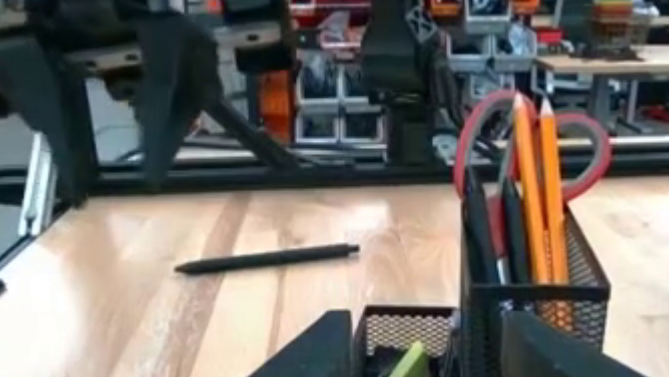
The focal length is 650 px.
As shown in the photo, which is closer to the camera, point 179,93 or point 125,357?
point 179,93

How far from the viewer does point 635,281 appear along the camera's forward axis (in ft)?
1.493

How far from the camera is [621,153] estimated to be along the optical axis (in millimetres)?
730

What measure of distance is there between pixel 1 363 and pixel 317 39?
202.0cm

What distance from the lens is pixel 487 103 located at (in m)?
0.340

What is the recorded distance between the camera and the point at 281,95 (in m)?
2.452

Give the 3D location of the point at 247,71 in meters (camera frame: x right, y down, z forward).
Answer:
(-0.046, -0.062, 0.352)

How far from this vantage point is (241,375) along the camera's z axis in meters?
0.364

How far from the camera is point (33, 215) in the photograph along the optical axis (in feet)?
1.987

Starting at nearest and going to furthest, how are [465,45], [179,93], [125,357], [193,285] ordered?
[179,93] < [125,357] < [193,285] < [465,45]

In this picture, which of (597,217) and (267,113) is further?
(267,113)

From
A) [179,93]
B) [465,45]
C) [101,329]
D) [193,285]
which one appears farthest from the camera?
[465,45]

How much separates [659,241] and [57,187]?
0.570 meters

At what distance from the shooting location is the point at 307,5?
7.432 ft

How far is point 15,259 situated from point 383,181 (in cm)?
35.9

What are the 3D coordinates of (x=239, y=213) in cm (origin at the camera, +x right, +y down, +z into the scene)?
(-9.1, 2.5, 63.2)

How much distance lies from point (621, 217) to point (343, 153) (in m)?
0.317

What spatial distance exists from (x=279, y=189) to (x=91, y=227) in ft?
0.628

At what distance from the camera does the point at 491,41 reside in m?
2.143

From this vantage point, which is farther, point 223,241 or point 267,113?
point 267,113

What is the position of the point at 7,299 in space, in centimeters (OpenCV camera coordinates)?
(-23.5, 8.0, 47.1)

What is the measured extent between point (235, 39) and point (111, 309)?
0.738 ft

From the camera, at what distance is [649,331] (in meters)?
0.389
